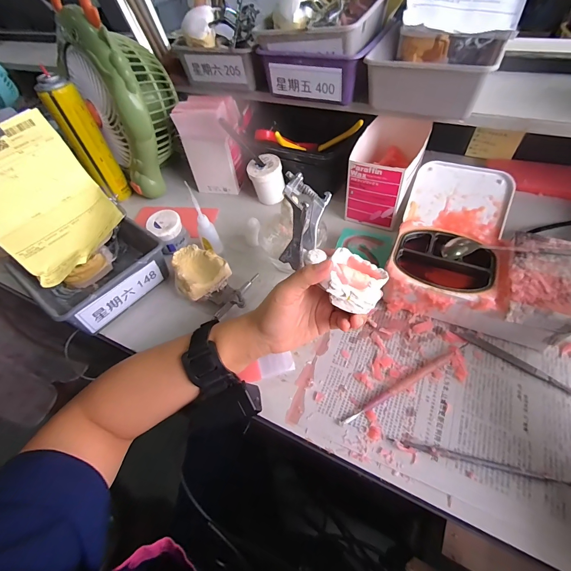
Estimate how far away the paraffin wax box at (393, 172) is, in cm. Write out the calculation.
Opposite edges: (401, 117), (365, 225)
True span across the line of sight ≈ 18.1 cm
Apparent span = √((401 - 365)² + (225 - 117)²) = 114 px
Focal length ≈ 310 px
Depth = focal length × true span / apparent span = 310 × 18.1 / 114 = 49.2 cm
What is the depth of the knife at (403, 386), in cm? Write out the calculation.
Opposite edges: (340, 423), (456, 349)
True span across the line of sight ≈ 14.9 cm
Apparent span = √((456 - 340)² + (423 - 349)²) = 138 px
Depth = focal length × true span / apparent span = 310 × 14.9 / 138 = 33.5 cm
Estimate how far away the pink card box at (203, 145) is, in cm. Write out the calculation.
Opposite edges: (207, 95), (207, 193)
True span across the line of sight ≈ 16.8 cm
Apparent span = 193 - 95 = 98 px
Depth = focal length × true span / apparent span = 310 × 16.8 / 98 = 53.1 cm
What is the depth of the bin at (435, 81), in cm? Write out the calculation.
Opposite edges: (369, 52), (496, 70)
True span across the line of sight ≈ 17.4 cm
Apparent span = √((496 - 369)² + (70 - 52)²) = 128 px
Depth = focal length × true span / apparent span = 310 × 17.4 / 128 = 42.1 cm
